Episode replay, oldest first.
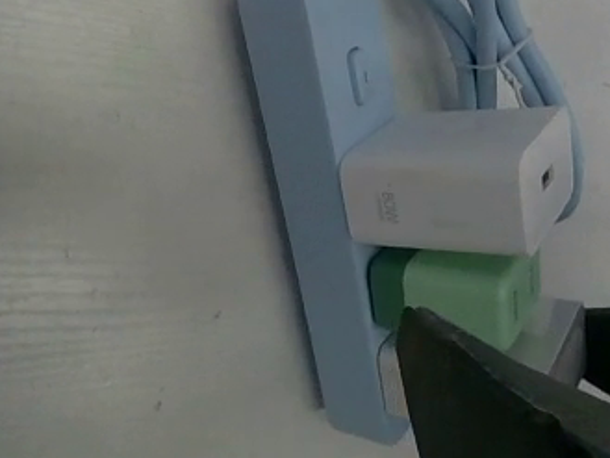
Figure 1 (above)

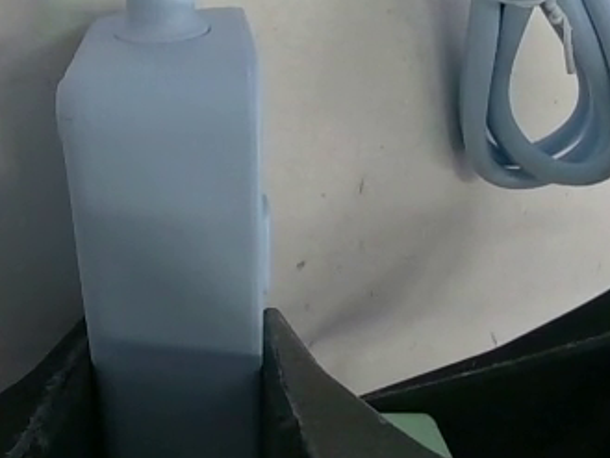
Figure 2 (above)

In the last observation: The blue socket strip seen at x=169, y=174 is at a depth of 0.099 m.
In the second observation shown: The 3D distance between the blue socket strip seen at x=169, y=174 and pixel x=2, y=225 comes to 0.041 m.
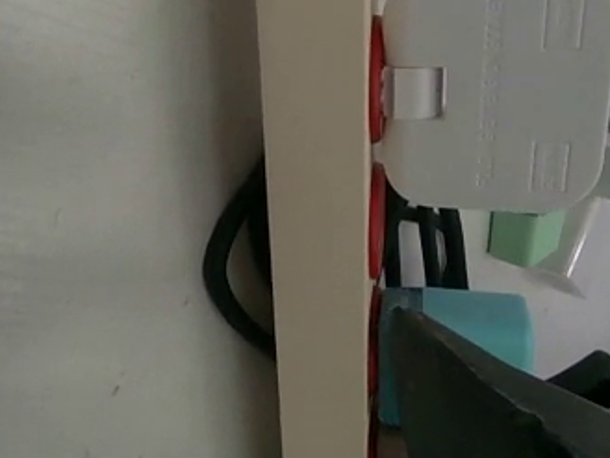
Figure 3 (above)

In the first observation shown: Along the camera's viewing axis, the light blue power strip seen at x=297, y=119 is 0.228 m out.
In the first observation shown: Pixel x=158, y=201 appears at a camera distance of 0.225 m.
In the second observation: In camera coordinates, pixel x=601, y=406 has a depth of 0.185 m.
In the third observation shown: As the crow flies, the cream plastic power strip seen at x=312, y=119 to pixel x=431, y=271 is 0.161 m.
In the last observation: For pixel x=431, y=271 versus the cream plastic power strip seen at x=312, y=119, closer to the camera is the cream plastic power strip seen at x=312, y=119.
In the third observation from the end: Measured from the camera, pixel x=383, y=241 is 0.234 m away.
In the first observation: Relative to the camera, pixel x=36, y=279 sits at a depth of 0.201 m.
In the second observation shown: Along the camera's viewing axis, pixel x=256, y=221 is 0.105 m out.
